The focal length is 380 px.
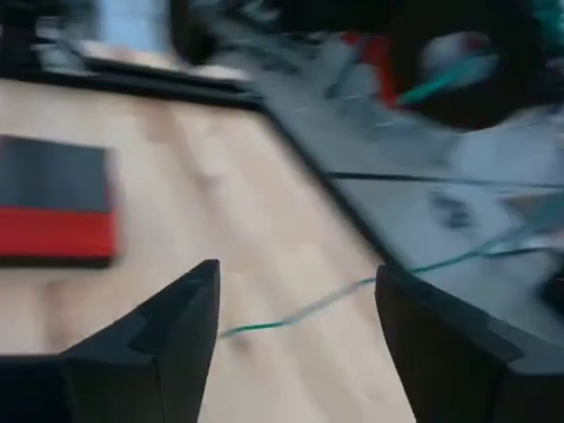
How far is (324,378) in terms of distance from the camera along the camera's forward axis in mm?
316

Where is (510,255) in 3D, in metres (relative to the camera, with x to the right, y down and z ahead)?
(1.422, 0.275, 2.418)

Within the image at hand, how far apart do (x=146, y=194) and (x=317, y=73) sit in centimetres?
367.8

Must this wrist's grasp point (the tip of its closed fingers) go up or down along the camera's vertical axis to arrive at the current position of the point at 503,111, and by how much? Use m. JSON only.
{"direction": "up", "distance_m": 0.062}

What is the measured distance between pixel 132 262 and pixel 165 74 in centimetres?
39.3

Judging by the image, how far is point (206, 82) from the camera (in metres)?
0.650

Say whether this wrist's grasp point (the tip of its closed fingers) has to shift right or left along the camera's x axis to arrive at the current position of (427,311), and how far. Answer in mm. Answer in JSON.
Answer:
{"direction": "right", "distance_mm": 24}

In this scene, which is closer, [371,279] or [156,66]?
[371,279]

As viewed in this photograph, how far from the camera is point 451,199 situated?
2755 millimetres

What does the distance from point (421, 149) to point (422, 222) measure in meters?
1.229

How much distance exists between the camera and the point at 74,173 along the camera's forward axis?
1.004 feet

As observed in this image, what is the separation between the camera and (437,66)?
166 mm

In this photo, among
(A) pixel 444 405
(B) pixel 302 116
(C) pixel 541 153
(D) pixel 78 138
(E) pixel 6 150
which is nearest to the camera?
(A) pixel 444 405

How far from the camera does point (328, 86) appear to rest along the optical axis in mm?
3635

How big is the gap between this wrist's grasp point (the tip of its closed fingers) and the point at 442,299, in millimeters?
39

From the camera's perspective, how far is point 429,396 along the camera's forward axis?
7.8 cm

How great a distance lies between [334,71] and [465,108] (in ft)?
12.618

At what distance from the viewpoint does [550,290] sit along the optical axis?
6.959 ft

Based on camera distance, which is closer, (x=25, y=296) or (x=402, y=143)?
(x=25, y=296)

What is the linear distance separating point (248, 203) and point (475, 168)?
3.506 m

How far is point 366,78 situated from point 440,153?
0.937 m

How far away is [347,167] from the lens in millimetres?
2490

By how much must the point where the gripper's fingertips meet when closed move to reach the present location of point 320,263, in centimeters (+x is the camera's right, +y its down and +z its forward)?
(3.6, 3.9, 31.7)

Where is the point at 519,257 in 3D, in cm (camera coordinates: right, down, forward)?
(149.2, 29.2, 243.7)

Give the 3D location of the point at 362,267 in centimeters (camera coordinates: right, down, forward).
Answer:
(9.4, 6.6, 45.3)

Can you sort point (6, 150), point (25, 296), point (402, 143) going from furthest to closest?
point (402, 143) > point (6, 150) > point (25, 296)

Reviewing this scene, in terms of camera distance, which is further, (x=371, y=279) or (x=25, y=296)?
(x=371, y=279)
